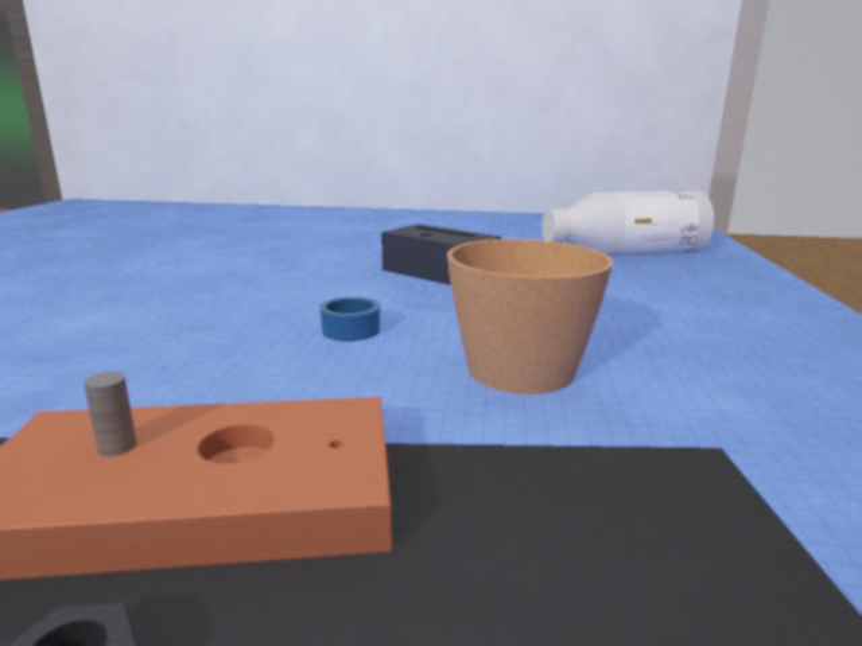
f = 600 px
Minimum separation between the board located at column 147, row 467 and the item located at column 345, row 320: 10.6 cm
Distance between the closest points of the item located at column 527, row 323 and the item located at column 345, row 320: 6.0 cm
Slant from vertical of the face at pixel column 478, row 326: 12 degrees
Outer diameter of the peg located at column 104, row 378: 1.2 cm
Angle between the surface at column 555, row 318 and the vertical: 11 degrees
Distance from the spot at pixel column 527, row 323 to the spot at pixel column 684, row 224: 34.1 cm
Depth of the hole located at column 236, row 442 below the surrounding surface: 1.0 cm
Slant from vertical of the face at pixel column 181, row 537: 0 degrees
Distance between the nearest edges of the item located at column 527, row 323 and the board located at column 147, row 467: 6.1 cm
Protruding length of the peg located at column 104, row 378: 2.6 cm
